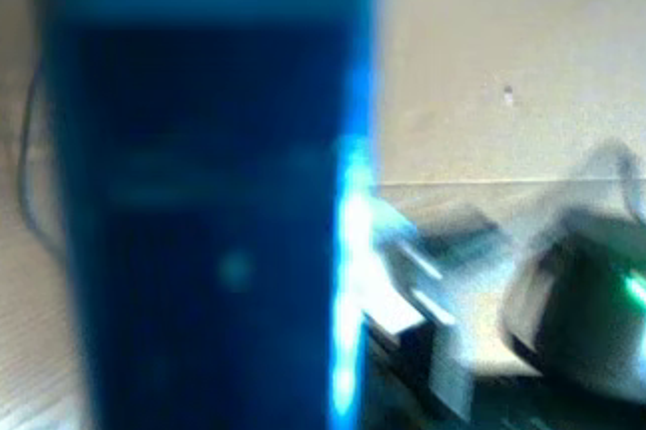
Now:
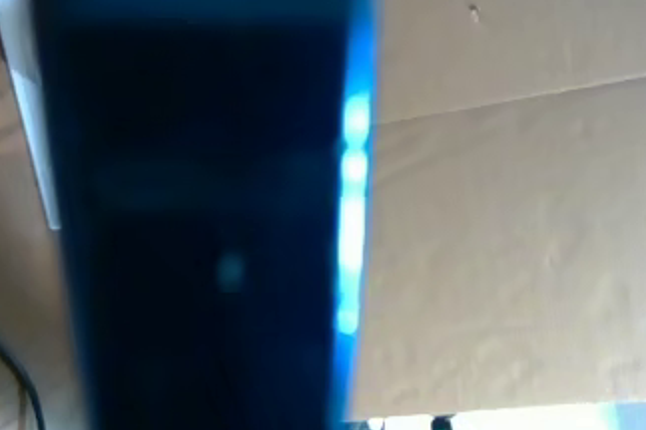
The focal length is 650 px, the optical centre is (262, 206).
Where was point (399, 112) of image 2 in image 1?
[425, 176]
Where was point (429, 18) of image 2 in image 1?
[466, 95]
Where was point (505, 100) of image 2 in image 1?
[527, 180]
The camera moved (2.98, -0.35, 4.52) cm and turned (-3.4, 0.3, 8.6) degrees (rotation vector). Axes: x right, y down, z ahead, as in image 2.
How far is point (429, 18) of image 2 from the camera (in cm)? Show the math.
Same point in image 1: (466, 95)
Lens distortion: small
With the camera's turn undone = (466, 95) rotated by (3.4, -0.3, -8.6) degrees = (443, 26)
Parallax in x = 443 − 429 = 14 px
Pixels from centre = 443 − 262 = 181 px
Depth = (focal length × move right − pixels from centre × move ahead) ÷ parallax = (650 × 2.98 − 181 × 4.52) ÷ 14 = (1937 − 818.12) ÷ 14 = 1118.88 ÷ 14 = 79.9 cm
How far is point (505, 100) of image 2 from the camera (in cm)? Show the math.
Same point in image 1: (527, 180)
Lens distortion: small
With the camera's turn undone = (527, 180) rotated by (3.4, -0.3, -8.6) degrees = (515, 102)
Parallax in x = 515 − 505 = 10 px
Pixels from centre = 515 − 262 = 253 px
Depth = (focal length × move right − pixels from centre × move ahead) ÷ parallax = (650 × 2.98 − 253 × 4.52) ÷ 10 = (1937 − 1143.56) ÷ 10 = 793.44 ÷ 10 = 79.3 cm
